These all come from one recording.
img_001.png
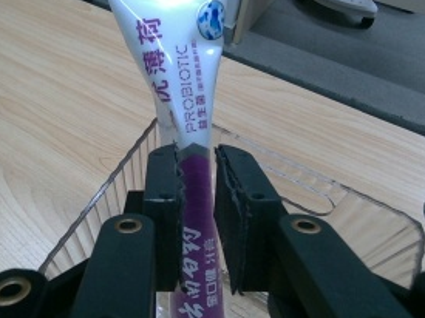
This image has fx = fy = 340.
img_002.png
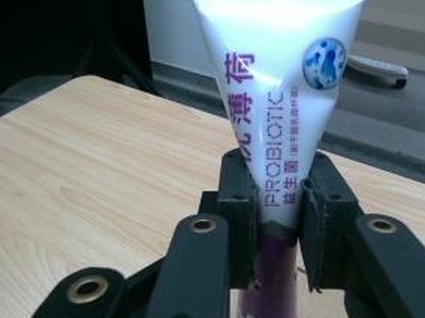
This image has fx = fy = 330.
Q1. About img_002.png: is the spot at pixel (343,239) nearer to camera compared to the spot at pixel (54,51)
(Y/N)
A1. Y.

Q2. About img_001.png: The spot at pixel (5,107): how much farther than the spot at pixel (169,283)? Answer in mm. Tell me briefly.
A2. Around 198 mm, I think.

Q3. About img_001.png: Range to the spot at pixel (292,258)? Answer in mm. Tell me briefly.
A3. 67 mm from the camera.

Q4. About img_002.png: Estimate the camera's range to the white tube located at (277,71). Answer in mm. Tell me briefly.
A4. About 75 mm from the camera.

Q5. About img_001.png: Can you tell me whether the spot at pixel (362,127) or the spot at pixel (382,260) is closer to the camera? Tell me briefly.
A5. Pretty sure it's the spot at pixel (382,260).

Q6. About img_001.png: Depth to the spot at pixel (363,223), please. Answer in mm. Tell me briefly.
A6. Maybe 140 mm.

